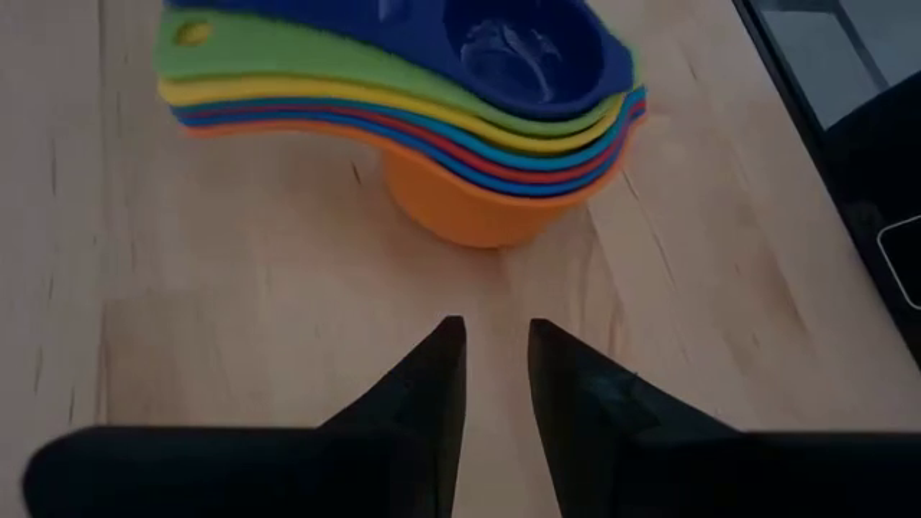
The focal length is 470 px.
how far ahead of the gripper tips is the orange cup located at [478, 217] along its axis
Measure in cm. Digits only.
5.5

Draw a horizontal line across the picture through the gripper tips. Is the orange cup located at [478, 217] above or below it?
above

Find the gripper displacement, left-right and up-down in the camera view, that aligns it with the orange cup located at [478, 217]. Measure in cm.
0.5 left; 1.7 up

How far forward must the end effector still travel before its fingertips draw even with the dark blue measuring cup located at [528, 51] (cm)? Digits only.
6.3

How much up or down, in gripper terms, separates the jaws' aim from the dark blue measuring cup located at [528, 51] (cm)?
6.8 up

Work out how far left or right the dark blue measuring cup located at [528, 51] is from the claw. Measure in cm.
1.0 right

